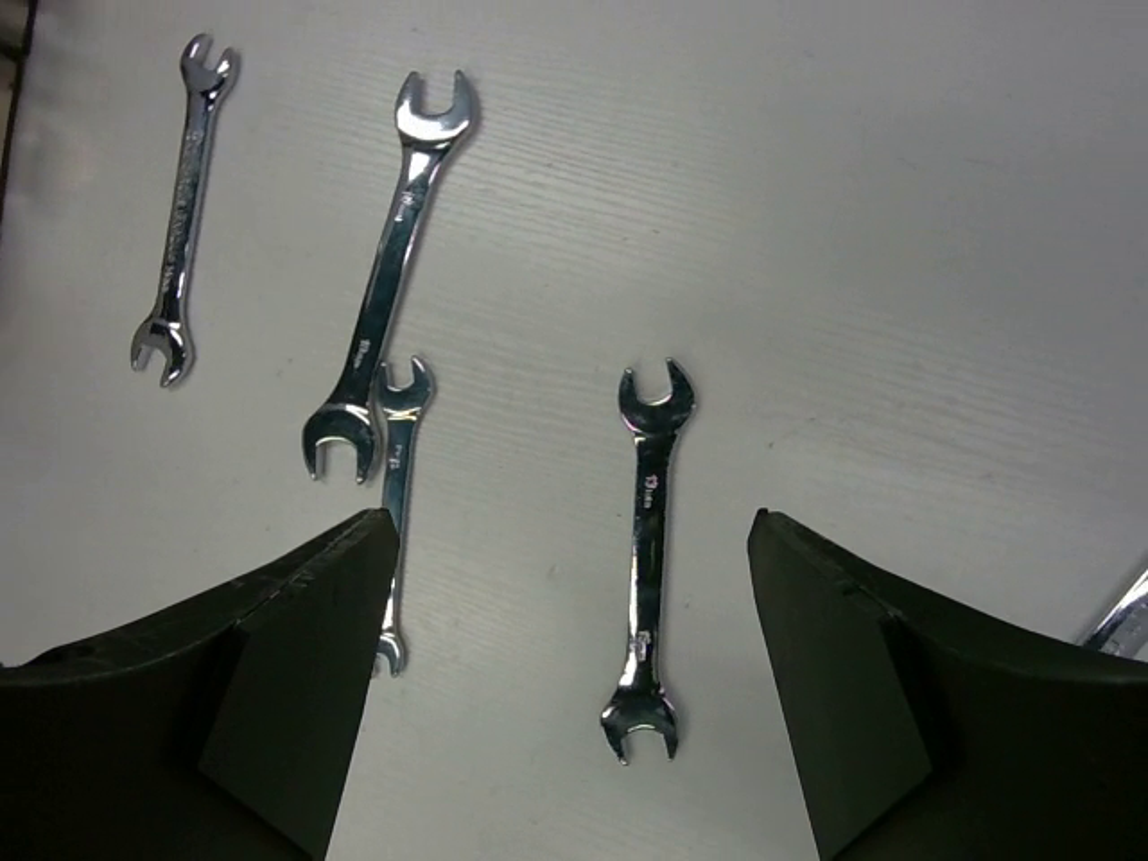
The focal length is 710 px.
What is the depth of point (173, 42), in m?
0.30
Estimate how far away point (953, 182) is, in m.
0.24
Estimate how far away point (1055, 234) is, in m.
0.24
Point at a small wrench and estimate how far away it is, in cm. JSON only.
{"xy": [404, 404], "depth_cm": 28.8}
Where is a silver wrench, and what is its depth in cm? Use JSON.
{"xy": [345, 420], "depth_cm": 29.3}
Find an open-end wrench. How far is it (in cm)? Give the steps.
Position in the image: (639, 707)
Opposite edges: (639, 729), (656, 402)
Apparent size = sqrt((656 - 639)**2 + (729 - 402)**2) = 327 px
Physical size ~ 12.8 cm
Distance = focal length * physical size / apparent size = 710 * 12.8 / 327 = 27.8 cm
